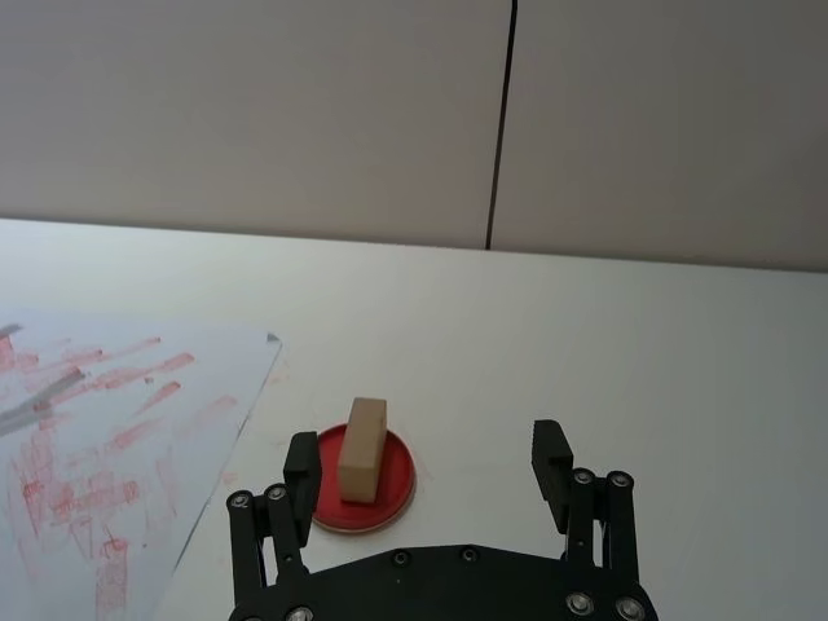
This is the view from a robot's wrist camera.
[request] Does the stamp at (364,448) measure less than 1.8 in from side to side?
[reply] Yes
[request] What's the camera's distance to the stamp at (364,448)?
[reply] Roughly 0.256 m
